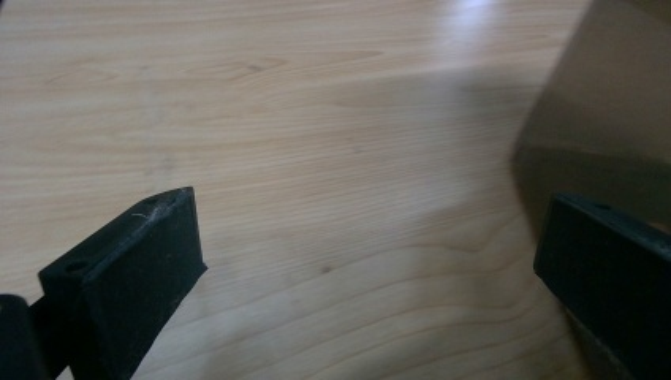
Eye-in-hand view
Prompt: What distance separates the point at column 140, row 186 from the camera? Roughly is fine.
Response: It's 15 centimetres away.

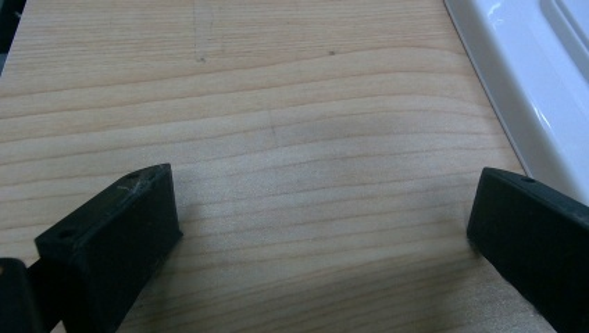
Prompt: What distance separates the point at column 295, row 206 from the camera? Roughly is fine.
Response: It's 10 centimetres away.

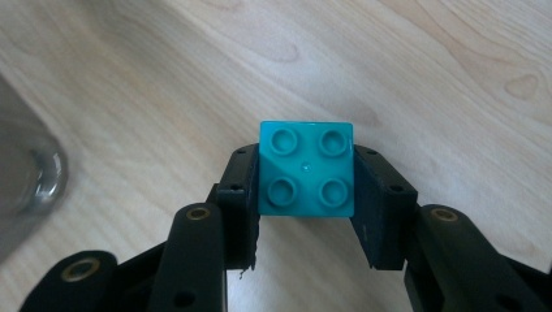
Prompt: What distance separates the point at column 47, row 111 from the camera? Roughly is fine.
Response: It's 14 centimetres away.

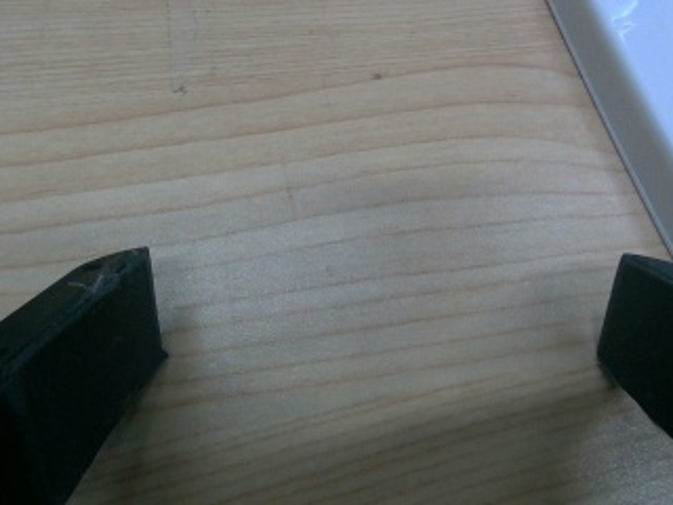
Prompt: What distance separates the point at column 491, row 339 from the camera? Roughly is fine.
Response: It's 10 centimetres away.

